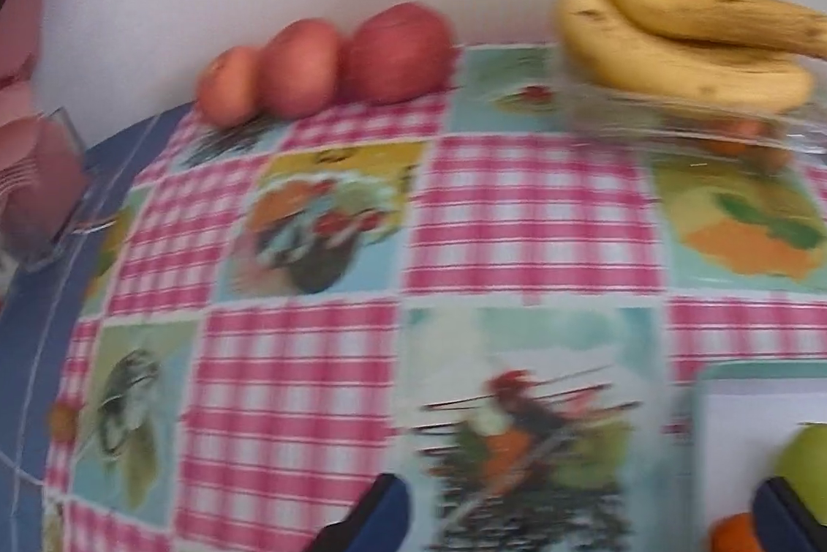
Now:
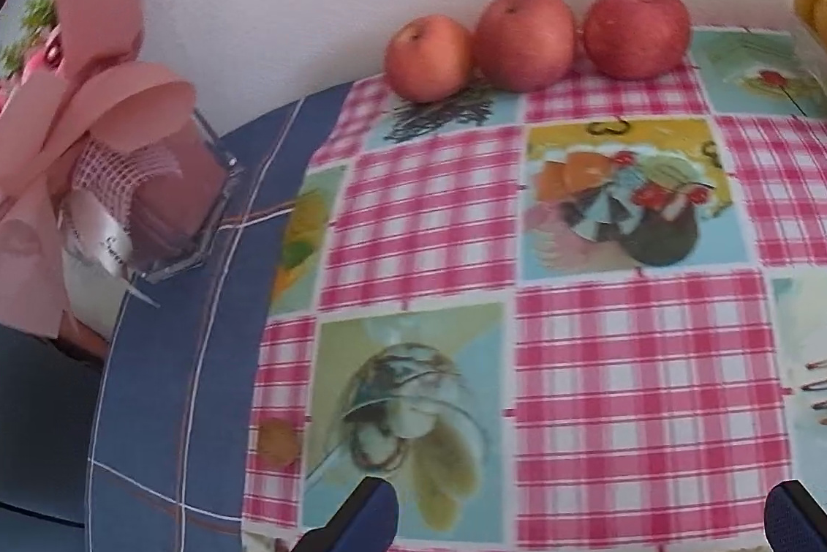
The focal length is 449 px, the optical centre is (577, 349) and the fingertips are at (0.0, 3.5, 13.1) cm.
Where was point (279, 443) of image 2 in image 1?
[67, 424]
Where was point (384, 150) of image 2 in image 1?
[179, 174]
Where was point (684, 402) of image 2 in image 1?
[297, 428]
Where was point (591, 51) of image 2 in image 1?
[347, 78]
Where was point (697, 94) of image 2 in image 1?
[440, 115]
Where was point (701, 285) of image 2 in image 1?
[336, 314]
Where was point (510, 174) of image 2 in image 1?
[238, 203]
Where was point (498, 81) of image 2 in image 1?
[273, 110]
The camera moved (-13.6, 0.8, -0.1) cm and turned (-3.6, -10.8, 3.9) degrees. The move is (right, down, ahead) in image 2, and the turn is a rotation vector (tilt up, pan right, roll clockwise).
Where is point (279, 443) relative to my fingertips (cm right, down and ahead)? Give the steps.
Same point in image 1: (67, 424)
Lens distortion: too large to triangulate
Depth by eye ~ 20.8 cm
Right of the camera ~ -16.7 cm
Down from the camera ~ 5.3 cm
Offset = (right, down, depth) - fingertips = (-16.7, 5.3, 20.8) - (0.0, 3.5, 13.1) = (-16.7, 1.8, 7.7) cm
Would closing now pinch that exact spot? no
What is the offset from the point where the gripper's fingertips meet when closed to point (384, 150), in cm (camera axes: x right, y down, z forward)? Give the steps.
Same point in image 1: (179, 174)
Lens distortion: too large to triangulate
Depth by eye ~ 26.9 cm
Right of the camera ~ -13.4 cm
Down from the camera ~ -13.8 cm
Offset = (right, down, depth) - fingertips = (-13.4, -13.8, 26.9) - (0.0, 3.5, 13.1) = (-13.4, -17.3, 13.8) cm
Would closing now pinch that exact spot? no
